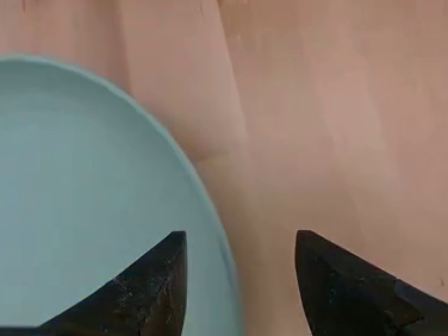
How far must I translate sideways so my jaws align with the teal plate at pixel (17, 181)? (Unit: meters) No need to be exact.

left: 0.10m

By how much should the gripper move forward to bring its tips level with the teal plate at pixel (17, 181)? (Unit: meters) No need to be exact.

0.07m

